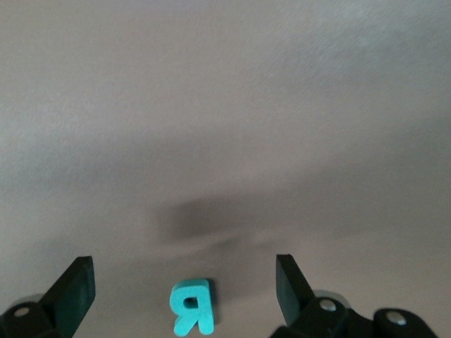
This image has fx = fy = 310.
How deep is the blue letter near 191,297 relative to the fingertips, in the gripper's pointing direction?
1.1 inches.

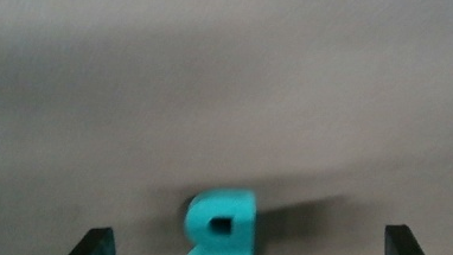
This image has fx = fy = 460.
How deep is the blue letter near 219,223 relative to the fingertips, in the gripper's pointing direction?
0.4 inches.

